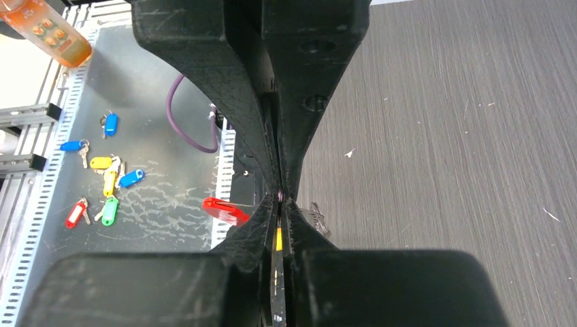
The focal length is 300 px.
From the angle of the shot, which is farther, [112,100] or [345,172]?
[112,100]

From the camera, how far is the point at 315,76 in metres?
0.08

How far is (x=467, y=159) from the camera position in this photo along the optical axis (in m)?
0.46

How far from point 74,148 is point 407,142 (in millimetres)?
631

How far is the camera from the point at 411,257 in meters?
0.04

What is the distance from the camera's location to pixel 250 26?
0.270ft

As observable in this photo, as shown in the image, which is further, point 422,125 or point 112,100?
point 112,100

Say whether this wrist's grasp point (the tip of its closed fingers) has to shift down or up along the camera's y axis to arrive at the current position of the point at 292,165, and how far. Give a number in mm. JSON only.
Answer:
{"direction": "up", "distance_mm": 19}

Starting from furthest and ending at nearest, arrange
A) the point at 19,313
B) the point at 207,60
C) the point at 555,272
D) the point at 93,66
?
1. the point at 93,66
2. the point at 19,313
3. the point at 555,272
4. the point at 207,60

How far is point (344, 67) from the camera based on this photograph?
0.08 meters

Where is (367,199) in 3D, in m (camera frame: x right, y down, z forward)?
(0.129, 0.051, 0.462)

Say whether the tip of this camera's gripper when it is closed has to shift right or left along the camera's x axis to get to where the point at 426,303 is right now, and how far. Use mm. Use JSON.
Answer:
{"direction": "right", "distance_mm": 18}

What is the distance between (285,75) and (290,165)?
5.6 centimetres

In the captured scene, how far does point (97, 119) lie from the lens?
0.61 m

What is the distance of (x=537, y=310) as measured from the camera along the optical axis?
0.38m

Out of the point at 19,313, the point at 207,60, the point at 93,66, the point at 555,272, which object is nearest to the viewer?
the point at 207,60

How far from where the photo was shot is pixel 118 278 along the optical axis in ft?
0.11

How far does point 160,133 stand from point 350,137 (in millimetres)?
359

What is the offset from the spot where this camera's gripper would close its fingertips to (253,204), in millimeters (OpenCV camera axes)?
(-49, 43, 339)

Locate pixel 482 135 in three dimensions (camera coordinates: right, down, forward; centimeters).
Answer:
(31.4, -5.1, 46.5)

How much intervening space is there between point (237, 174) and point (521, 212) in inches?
17.20

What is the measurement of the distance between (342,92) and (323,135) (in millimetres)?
93

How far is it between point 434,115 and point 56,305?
1.786 feet

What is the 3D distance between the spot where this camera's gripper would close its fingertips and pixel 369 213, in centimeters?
33.8

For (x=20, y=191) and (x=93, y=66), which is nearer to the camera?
(x=20, y=191)

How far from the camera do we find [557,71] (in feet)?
1.57

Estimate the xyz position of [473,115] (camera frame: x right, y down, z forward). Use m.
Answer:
(0.309, -0.085, 0.479)
